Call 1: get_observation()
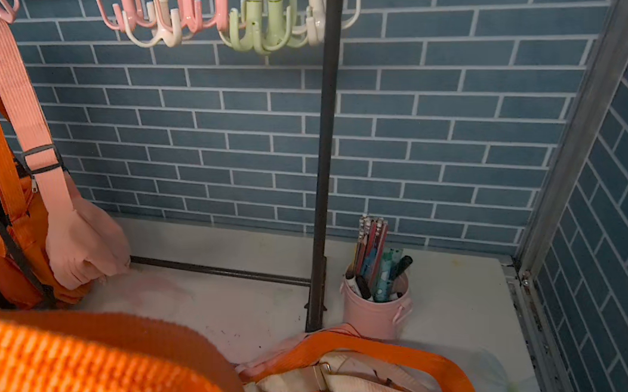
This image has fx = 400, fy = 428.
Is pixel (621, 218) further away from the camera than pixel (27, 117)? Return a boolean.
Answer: True
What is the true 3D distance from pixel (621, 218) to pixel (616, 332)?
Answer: 0.141 metres.
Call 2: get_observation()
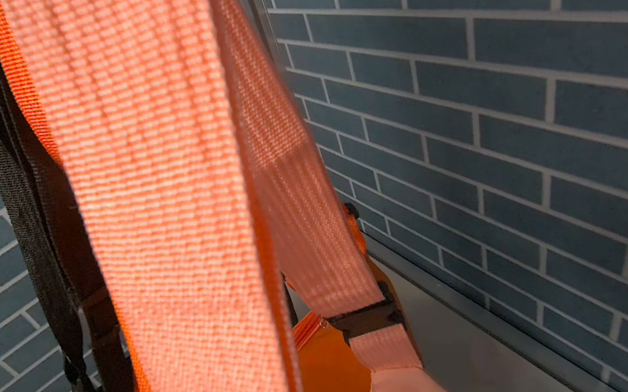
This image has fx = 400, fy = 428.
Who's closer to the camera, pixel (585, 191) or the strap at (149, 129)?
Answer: The strap at (149, 129).
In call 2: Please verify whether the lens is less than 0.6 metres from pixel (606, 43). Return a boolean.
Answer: True
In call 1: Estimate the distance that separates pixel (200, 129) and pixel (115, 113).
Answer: 0.193 metres.
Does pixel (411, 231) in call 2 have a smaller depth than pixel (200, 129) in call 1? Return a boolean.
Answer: True
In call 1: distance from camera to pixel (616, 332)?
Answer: 0.614 metres.
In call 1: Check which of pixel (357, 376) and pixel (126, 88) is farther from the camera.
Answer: Pixel (126, 88).
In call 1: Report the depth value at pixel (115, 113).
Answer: 0.799 metres.
